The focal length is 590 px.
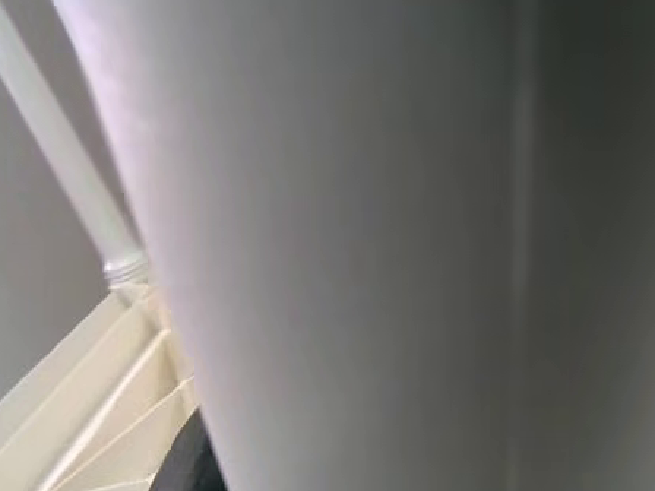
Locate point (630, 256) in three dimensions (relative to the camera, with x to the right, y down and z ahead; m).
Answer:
(0.024, 0.001, 0.045)

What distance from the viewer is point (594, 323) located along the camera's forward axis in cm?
4.7

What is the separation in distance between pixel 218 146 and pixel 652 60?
3.1 centimetres

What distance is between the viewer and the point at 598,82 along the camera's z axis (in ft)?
0.128

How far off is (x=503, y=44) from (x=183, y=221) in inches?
1.09

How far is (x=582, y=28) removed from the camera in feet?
0.123

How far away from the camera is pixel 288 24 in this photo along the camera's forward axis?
0.039 metres

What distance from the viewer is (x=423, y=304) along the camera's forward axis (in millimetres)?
47

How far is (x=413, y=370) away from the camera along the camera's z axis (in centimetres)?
4.9

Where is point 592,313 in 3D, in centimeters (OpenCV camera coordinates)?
(2.2, 0.6, 4.6)

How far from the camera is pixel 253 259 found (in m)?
0.048

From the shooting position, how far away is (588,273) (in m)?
0.045

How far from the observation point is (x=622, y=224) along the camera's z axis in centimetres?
4.3

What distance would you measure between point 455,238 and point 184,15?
24 millimetres

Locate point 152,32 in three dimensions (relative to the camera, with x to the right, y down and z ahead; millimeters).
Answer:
(-12, -14, 42)
